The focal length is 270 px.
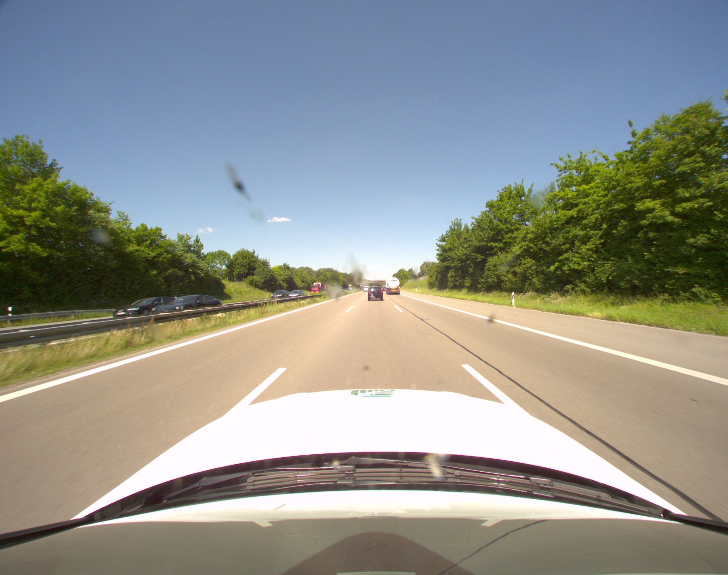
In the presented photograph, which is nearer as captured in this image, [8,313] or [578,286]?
[578,286]

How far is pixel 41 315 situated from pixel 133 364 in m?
25.4

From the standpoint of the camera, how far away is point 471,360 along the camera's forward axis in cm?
557

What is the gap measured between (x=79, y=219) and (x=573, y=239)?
43.7m

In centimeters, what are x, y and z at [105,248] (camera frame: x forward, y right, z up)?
(2916, -2819, 401)

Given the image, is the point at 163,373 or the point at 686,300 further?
the point at 686,300

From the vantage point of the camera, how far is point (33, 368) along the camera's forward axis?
5412 mm

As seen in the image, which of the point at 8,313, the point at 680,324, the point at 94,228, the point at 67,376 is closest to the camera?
the point at 67,376

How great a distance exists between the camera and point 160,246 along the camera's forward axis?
125 feet

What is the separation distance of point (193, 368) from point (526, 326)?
33.6 ft

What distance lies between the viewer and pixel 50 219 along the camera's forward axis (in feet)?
76.6

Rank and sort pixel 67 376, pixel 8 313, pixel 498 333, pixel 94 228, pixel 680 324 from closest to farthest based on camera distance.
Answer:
pixel 67 376 < pixel 498 333 < pixel 680 324 < pixel 8 313 < pixel 94 228

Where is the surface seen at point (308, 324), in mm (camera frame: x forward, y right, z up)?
(11531, -2558, -1616)

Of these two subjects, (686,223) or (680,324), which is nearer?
(680,324)

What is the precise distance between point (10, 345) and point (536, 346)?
11426 millimetres

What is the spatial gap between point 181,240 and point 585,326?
51.1 m

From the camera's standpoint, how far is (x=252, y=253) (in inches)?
3135

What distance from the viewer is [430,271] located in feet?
226

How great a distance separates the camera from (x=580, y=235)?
1845 cm

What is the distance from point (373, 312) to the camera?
54.7ft

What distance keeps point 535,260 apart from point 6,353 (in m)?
28.7

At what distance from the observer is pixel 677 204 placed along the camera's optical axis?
1192cm

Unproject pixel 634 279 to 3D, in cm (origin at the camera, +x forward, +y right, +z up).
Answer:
(1505, 1468, 35)
